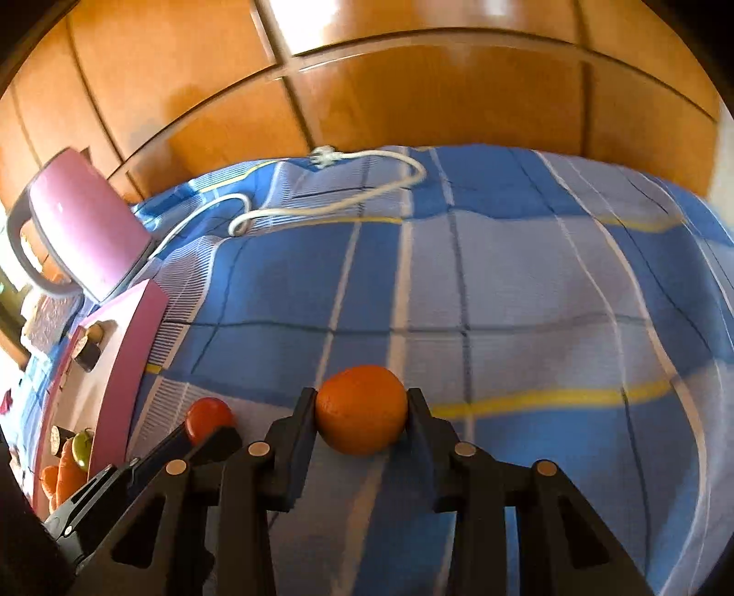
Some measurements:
Need the closer of the point at <366, 189> and the point at <209, 379> to the camera. Use a full sentence. Checking the point at <366, 189> against the point at <209, 379>, the one with less depth is the point at <209, 379>.
Is the point at <357, 426> or the point at <171, 317> the nearer one? Use a full sentence. Between the point at <357, 426> and the point at <171, 317>, the one more in the foreground is the point at <357, 426>.
How far from the camera would you say the point at <598, 250> is? Roughly is fine. Use a full sentence. The camera depth at the point at <598, 250> is 15cm.
Distance of the point at <554, 394> relative to the point at <366, 189>? Roughly is fine. Use a full sentence. As the crow flies, the point at <366, 189> to the point at <554, 394> is 23cm.
Can you see whether the point at <550, 120> or the point at <554, 394> is farther from the camera? Use a full sentence. Between the point at <550, 120> and the point at <554, 394>, the more distant from the lens is the point at <550, 120>.
